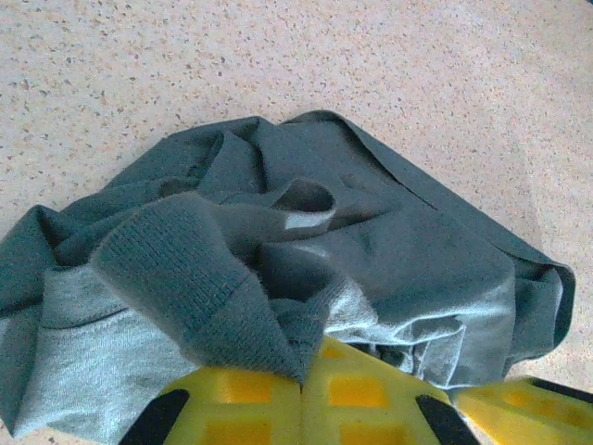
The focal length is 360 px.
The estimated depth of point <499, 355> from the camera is 26.4 cm.
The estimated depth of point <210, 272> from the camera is 8.7 cm.
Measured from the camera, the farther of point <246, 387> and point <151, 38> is point <151, 38>.
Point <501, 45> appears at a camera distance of 42.5 cm.
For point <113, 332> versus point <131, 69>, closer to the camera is point <113, 332>.
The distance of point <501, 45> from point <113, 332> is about 49.4 cm.
